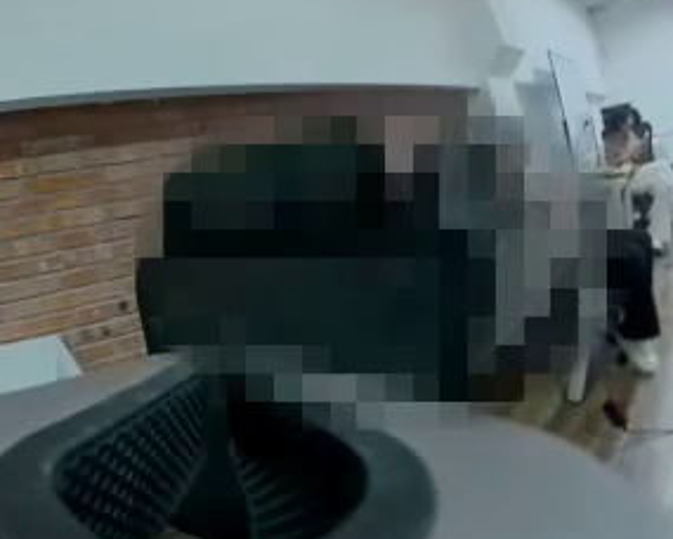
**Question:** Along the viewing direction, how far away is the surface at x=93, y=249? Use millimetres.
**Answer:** 856mm

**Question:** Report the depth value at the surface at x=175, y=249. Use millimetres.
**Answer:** 511mm

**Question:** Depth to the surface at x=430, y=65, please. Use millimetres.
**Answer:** 1632mm

